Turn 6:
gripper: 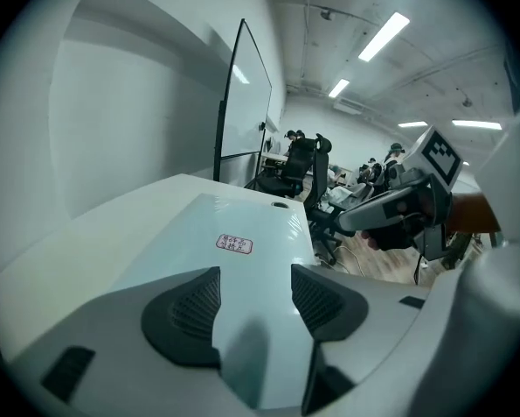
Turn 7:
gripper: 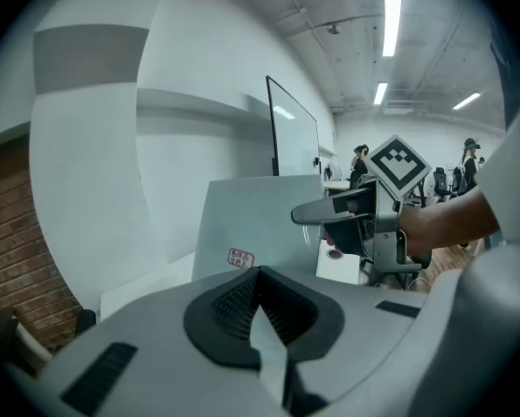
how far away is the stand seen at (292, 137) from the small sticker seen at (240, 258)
About 102.8 cm apart.

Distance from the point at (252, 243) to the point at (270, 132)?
It comes to 128.7 cm.

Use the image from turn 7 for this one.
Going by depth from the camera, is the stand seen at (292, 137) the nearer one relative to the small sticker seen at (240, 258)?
no

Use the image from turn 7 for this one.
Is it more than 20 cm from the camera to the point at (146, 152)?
yes

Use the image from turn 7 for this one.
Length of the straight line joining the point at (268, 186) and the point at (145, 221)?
Roughly 46.1 cm in a straight line.

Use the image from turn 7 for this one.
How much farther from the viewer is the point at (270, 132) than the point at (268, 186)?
Around 97.2 cm deeper.

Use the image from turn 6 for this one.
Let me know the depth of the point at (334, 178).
I'd estimate 343.3 cm.

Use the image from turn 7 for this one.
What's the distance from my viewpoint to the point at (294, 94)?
Roughly 131.9 cm from the viewpoint.

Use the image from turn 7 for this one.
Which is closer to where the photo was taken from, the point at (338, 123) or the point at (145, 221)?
That's the point at (145, 221).

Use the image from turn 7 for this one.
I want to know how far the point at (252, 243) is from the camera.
Depth: 21.2 cm.

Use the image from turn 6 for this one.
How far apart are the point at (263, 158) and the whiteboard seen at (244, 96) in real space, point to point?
About 164.5 cm, straight-line.

